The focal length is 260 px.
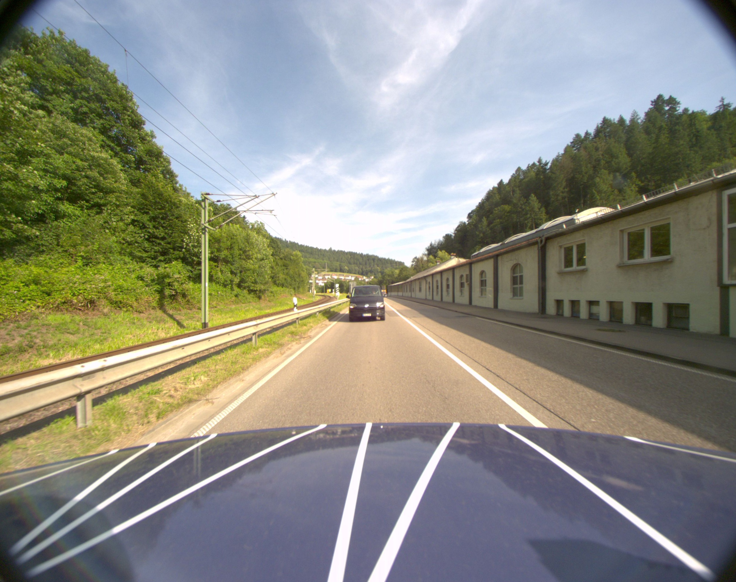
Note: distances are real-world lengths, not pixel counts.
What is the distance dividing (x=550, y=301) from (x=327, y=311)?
13522 mm

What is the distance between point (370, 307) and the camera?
44.7 feet

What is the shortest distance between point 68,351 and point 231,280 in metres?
21.8

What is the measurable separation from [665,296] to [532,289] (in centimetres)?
662

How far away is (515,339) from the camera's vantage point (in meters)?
8.41

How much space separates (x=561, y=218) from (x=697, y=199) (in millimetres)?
16573

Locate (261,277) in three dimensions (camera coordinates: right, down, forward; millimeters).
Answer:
(-15459, -2399, 36983)

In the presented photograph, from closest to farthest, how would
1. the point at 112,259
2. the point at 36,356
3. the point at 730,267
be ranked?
the point at 730,267, the point at 36,356, the point at 112,259

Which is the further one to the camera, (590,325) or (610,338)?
(590,325)

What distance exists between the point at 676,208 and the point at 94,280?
25.7 meters

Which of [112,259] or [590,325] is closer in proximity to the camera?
[590,325]

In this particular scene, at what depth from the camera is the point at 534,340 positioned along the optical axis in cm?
813

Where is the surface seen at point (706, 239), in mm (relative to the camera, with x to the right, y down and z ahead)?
(9163, -1461, 7035)

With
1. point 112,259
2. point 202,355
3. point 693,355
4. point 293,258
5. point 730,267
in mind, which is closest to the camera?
point 202,355

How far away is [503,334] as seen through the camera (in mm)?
9193

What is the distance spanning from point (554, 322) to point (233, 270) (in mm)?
31624

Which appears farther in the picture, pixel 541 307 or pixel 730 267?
pixel 541 307

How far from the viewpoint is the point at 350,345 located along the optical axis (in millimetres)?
8092

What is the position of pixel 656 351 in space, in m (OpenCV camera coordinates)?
(6.64, 1.32, 5.98)

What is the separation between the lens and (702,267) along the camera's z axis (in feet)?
23.4

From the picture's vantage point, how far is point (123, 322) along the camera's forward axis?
47.1 ft

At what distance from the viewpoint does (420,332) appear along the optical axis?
407 inches

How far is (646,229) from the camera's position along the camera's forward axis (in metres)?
8.68
